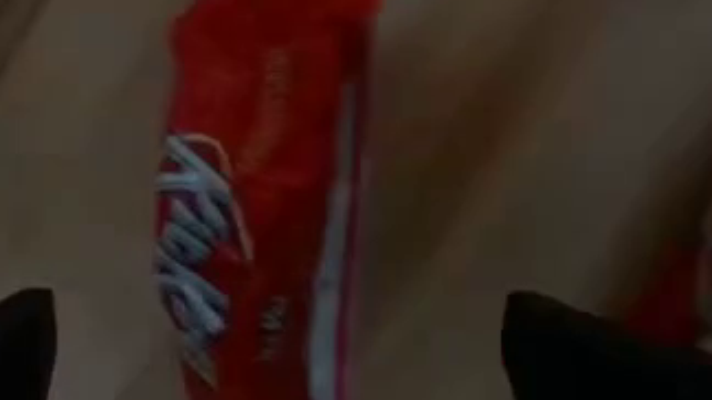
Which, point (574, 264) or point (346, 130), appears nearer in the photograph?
point (346, 130)

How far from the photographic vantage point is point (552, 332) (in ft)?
0.33

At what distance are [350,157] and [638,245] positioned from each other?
0.197ft

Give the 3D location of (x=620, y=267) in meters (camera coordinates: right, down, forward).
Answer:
(0.043, 0.011, 0.128)

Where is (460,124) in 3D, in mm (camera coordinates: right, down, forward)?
(16, -12, 116)

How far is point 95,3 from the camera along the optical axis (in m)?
0.10

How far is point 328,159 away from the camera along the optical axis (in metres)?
0.09

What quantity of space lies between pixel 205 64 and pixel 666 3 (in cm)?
7.1

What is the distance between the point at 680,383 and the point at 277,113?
5.3 cm

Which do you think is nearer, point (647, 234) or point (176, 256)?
point (176, 256)

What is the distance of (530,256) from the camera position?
0.411 feet

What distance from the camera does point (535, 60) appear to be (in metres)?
0.12

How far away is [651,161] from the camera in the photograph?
0.12m

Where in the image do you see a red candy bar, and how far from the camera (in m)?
(275, 198), 0.090 m

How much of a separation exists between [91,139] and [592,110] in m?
0.08

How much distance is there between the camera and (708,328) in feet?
0.39

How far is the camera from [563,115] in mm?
119
